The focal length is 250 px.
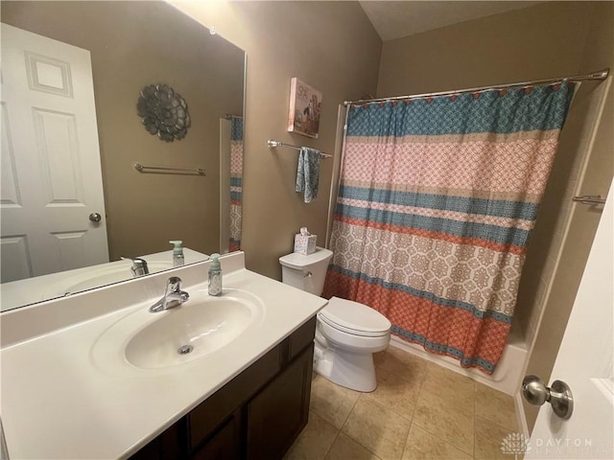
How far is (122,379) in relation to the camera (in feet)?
1.91

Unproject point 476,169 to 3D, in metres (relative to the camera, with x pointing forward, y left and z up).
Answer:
(1.54, -1.04, 0.37)

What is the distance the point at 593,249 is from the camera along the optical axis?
464mm

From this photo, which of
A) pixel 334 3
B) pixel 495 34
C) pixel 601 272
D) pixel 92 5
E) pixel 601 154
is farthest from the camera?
pixel 495 34

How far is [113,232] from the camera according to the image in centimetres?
83

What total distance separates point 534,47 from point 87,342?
2.91m

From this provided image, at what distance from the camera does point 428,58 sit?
2.09m

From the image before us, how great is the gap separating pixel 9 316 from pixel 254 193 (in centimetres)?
95

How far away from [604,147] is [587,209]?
0.29 meters

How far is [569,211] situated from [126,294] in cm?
215

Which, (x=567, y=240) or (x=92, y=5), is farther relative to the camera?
(x=567, y=240)

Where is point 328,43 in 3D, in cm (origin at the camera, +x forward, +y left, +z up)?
(160, -14, 119)

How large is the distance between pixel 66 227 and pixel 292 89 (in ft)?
3.95

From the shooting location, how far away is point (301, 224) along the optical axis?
176cm

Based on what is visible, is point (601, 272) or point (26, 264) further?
point (26, 264)

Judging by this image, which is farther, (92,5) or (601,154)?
(601,154)

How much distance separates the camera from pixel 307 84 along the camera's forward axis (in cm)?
149

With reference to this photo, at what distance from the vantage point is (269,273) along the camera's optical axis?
156 centimetres

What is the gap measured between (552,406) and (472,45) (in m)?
2.41

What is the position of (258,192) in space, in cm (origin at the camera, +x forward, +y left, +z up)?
(136, 26, 21)

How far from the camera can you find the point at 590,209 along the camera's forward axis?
1.15 metres

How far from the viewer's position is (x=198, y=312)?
959 mm

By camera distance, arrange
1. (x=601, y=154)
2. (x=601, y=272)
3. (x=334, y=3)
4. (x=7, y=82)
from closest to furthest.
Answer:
(x=601, y=272), (x=7, y=82), (x=601, y=154), (x=334, y=3)
